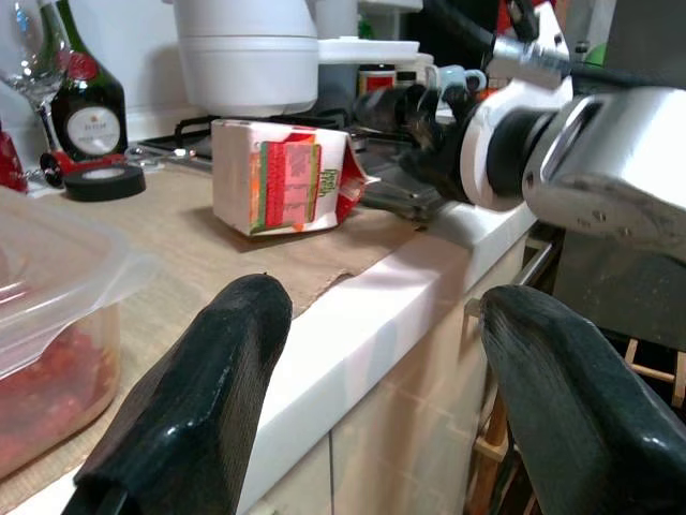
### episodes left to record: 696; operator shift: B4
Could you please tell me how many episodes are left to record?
696 episodes left

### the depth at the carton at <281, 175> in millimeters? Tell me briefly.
276 mm or so.

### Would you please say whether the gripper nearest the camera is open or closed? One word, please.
Open

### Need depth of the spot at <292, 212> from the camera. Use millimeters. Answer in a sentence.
The spot at <292, 212> sits about 290 mm away.

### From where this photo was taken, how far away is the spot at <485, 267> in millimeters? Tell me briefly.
343 mm or so.

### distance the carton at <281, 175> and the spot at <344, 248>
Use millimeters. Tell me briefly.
Approximately 62 mm.

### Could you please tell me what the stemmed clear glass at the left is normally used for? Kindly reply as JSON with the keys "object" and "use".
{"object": "stemmed glass", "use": "drinking beverages such as wine"}

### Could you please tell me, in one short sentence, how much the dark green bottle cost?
I'm afraid the photo can't tell me the bottle's price.

